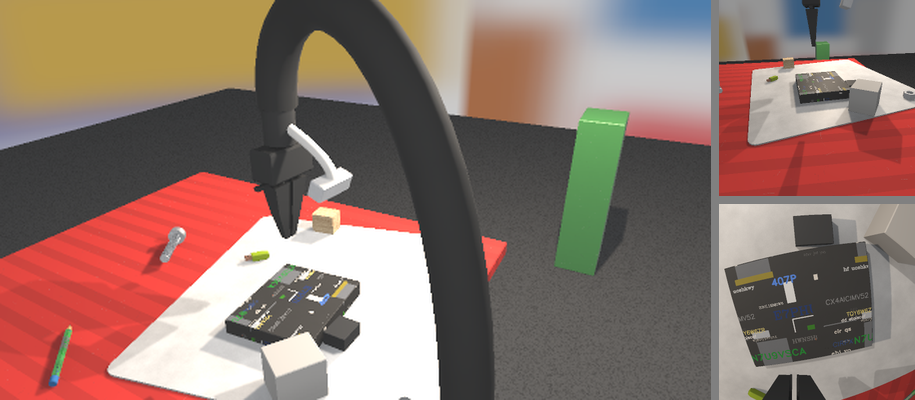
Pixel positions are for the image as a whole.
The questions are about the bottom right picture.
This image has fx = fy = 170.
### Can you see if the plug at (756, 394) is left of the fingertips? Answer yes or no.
Yes

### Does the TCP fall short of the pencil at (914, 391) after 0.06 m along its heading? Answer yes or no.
Yes

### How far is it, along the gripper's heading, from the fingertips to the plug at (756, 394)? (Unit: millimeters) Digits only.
107

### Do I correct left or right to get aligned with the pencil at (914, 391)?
right

